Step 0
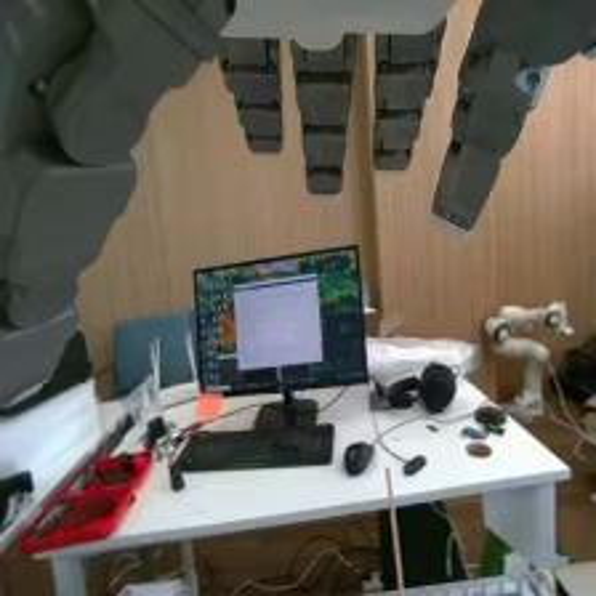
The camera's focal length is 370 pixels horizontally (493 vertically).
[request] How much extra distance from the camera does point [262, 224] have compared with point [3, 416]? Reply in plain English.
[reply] 1.82 m.
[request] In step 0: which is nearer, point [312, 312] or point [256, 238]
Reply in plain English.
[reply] Pretty sure it's point [312, 312].
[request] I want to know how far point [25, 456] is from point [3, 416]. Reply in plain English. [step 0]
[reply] It's about 0.12 m.
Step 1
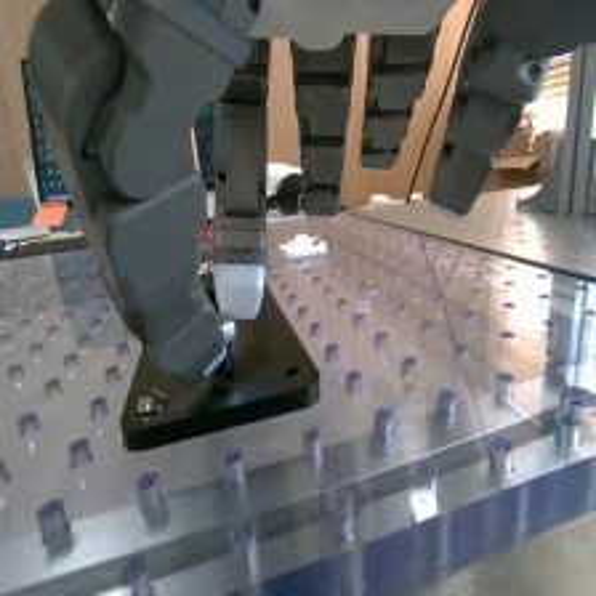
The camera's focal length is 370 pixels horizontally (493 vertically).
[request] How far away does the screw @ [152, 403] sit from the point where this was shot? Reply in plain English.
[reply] I'd estimate 0.13 m.
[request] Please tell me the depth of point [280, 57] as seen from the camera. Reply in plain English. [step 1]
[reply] 2.62 m.
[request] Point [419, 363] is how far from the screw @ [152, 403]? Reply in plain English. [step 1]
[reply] It comes to 0.10 m.
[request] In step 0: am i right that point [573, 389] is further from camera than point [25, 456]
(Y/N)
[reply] Y.
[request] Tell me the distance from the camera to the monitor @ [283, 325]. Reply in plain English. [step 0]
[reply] Its depth is about 1.16 m.
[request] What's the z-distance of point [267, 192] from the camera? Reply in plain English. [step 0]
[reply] Its depth is about 2.81 m.
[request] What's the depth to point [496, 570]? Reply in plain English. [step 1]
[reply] The camera is 0.09 m from point [496, 570].
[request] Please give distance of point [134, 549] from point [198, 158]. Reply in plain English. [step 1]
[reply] About 1.12 m.
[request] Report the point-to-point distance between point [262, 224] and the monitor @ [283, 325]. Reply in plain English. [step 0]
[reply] Approximately 1.76 m.
